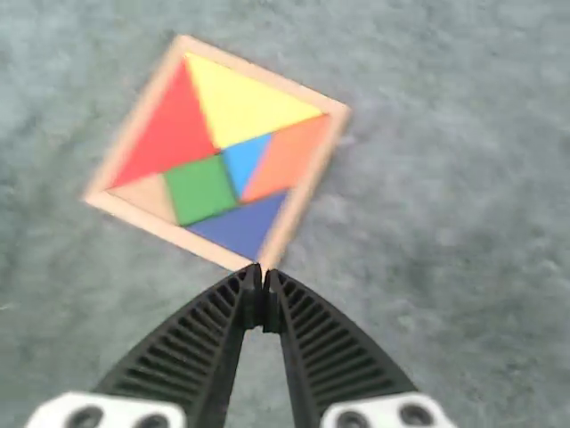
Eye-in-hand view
When pixel [240, 276] and pixel [240, 173] are compared by camera distance, the farther is pixel [240, 173].
The distance from the camera to pixel [362, 53] is 27.1cm.
Pixel [97, 317] lies at a distance from pixel [497, 53] of about 30.7cm.
In this image, the depth of pixel [97, 317] is roughly 24.0cm.
From the viewpoint of this photo, pixel [497, 53] is 27.1cm away.
